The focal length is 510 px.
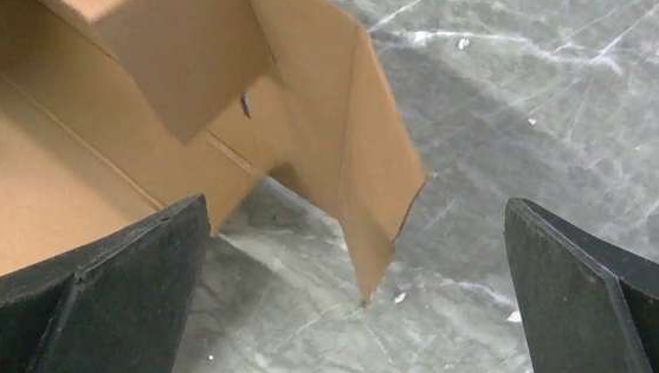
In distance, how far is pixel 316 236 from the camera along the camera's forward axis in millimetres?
348

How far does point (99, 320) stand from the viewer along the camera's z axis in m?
0.097

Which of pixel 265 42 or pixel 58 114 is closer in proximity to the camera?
pixel 265 42

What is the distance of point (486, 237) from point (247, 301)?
0.162m

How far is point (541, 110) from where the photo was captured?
35.3 cm

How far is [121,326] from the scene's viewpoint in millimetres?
105

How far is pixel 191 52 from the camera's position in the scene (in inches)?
7.47

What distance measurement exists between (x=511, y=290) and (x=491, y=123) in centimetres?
11.5

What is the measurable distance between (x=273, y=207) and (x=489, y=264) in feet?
0.487

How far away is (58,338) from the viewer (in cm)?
8.5

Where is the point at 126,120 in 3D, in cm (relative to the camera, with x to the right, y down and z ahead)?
(-14.2, -4.7, 37.0)

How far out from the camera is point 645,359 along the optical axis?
0.071 m

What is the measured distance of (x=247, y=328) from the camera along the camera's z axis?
34.0 centimetres

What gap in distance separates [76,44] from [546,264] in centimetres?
38.3

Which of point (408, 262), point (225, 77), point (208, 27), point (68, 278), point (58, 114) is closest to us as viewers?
point (68, 278)

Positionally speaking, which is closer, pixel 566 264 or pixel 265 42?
pixel 566 264

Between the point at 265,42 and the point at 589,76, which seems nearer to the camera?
the point at 265,42

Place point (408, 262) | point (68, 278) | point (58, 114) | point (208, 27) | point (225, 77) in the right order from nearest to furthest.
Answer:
point (68, 278) < point (208, 27) < point (225, 77) < point (408, 262) < point (58, 114)

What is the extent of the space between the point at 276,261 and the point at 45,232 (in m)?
0.149

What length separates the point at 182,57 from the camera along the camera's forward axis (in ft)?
0.618

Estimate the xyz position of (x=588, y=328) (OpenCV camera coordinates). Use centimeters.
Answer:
(4.6, 2.5, 9.0)

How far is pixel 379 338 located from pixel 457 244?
78 millimetres

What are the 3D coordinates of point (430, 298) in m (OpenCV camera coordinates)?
(0.065, 0.072, 0.333)
